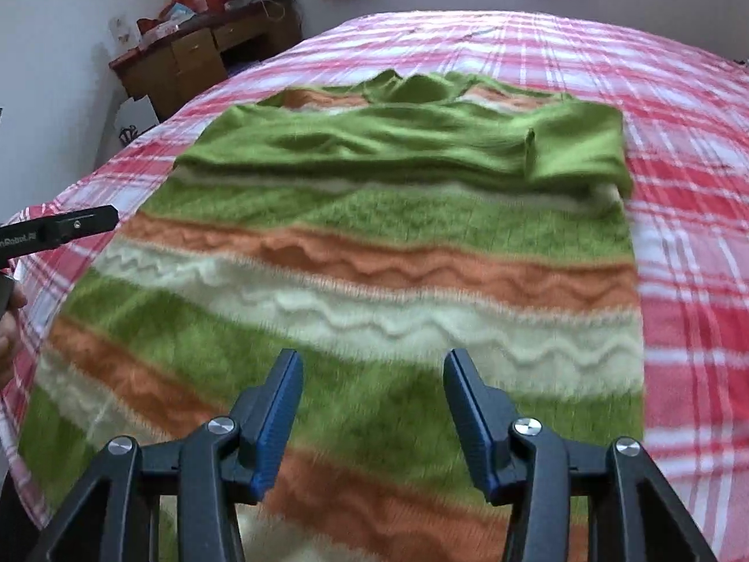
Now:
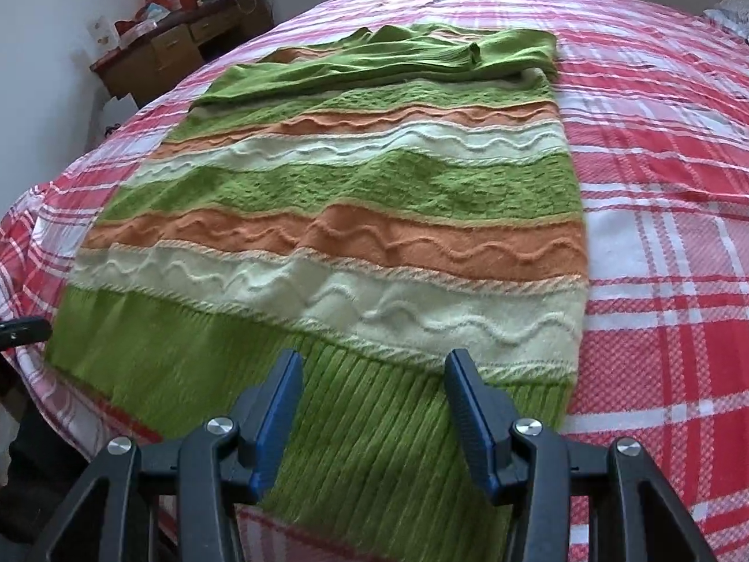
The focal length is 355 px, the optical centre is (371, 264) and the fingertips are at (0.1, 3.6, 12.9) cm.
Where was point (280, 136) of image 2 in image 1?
[260, 263]
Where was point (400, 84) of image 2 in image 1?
[428, 188]
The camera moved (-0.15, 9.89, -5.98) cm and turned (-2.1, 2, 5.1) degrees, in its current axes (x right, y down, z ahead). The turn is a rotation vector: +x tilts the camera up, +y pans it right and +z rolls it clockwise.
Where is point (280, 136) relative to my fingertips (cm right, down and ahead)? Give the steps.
Match in image 1: (260, 263)
Lens distortion: too large to triangulate
Depth ≈ 25.7 cm
Right of the camera ≈ -7.0 cm
Down from the camera ≈ -10.0 cm
From the fingertips = (right, down, depth) - fingertips = (-7.0, -10.0, 25.7) - (0.1, 3.6, 12.9) = (-7.1, -13.6, 12.8) cm
Between the fingers? no
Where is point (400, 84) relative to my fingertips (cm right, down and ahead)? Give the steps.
Match in image 1: (428, 188)
Lens distortion: too large to triangulate
Depth ≈ 28.4 cm
Right of the camera ≈ 2.6 cm
Down from the camera ≈ -15.9 cm
From the fingertips = (right, down, depth) - fingertips = (2.6, -15.9, 28.4) - (0.1, 3.6, 12.9) = (2.5, -19.5, 15.5) cm
Between the fingers? no
